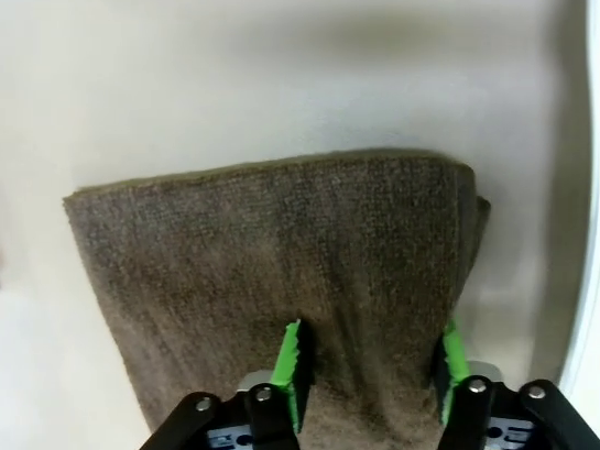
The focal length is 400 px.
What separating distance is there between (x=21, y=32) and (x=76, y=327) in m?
0.146

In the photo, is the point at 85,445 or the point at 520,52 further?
the point at 85,445

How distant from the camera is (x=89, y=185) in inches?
5.95

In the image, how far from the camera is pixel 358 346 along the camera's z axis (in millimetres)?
143

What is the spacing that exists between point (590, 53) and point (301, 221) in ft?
0.380

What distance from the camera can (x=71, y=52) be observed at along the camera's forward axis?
13.4 centimetres

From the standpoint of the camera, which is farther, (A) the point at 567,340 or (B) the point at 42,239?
(B) the point at 42,239

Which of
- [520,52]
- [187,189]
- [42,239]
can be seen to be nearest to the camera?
[520,52]

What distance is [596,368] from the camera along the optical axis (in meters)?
0.137

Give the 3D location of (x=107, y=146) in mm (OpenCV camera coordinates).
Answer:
(-76, -31, 144)

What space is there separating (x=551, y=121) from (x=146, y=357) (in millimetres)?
185

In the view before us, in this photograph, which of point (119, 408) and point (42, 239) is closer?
point (42, 239)

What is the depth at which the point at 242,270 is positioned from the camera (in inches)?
5.56

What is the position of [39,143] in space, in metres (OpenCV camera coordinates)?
(-0.115, -0.036, 0.149)

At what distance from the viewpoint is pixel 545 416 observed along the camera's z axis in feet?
0.247

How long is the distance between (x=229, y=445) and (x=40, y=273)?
144 millimetres

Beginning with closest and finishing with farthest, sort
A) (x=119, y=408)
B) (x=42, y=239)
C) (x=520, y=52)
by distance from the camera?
1. (x=520, y=52)
2. (x=42, y=239)
3. (x=119, y=408)

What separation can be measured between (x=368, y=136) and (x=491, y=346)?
9.5 centimetres

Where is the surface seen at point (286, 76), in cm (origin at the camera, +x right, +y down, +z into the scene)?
(-0.4, -4.8, 12.5)

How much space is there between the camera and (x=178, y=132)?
137 mm

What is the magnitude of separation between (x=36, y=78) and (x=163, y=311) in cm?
11.5

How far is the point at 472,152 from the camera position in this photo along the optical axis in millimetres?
122

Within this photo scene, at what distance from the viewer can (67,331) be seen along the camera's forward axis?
0.182m
